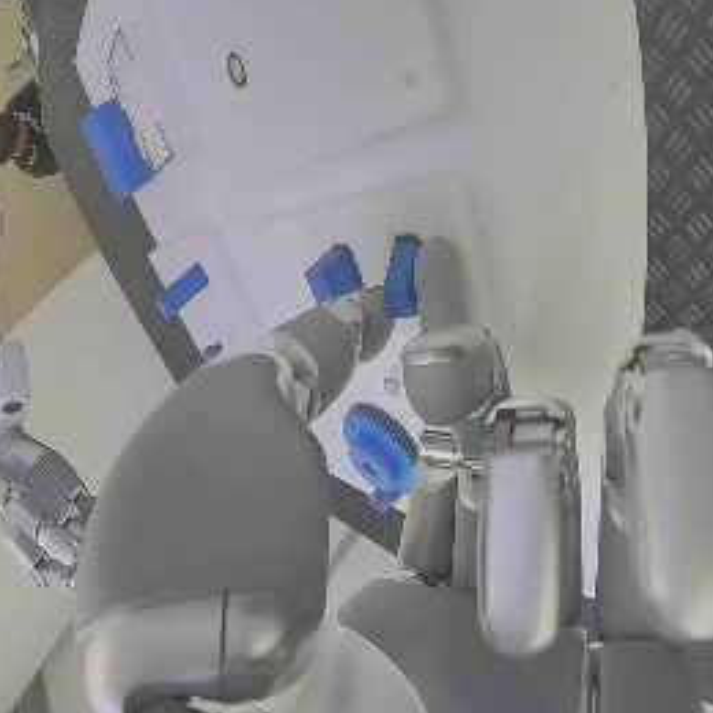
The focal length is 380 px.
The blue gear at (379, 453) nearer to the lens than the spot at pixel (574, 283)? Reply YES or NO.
NO.
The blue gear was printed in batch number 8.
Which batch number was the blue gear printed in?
The blue gear was printed in batch number 8.
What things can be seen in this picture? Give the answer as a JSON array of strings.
["grey robotic hand", "second robotic hand", "white board", "blue blocks", "blue gear", "dark textured surface"]
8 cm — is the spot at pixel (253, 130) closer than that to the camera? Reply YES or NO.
NO.
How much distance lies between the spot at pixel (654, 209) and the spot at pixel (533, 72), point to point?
About 4.6 cm.
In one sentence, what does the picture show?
It shows a grey robotic hand with its fingers around a small blue block above a white board that holds other blue parts.
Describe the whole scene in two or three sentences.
A grey robotic hand reaches over a white board, with its thumb and a finger on either side of a small blue block. Other blue pieces, including a toothed gear, are spread over the board. Part of another robotic hand shows at the left edge, and a dark textured surface is visible on the right.
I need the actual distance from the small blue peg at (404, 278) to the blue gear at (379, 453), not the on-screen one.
About 11.3 cm.
